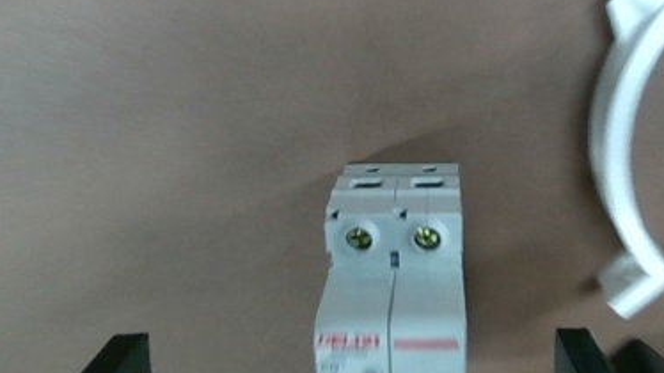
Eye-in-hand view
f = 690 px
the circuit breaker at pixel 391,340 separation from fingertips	0.9 centimetres
